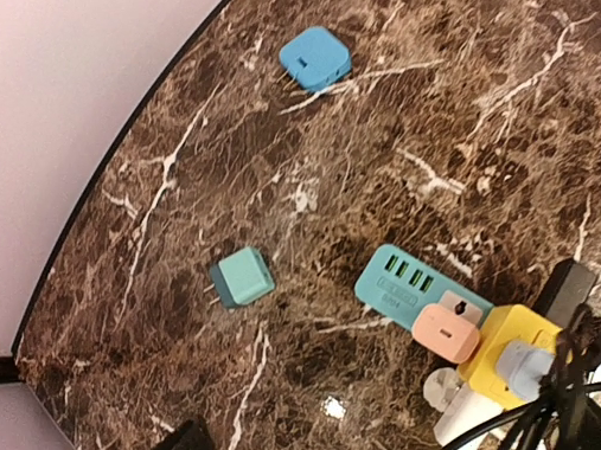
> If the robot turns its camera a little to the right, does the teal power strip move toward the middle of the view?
yes
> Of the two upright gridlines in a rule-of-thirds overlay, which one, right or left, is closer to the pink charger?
right
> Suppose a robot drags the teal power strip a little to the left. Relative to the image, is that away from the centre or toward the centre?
toward the centre
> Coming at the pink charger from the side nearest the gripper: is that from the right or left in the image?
left
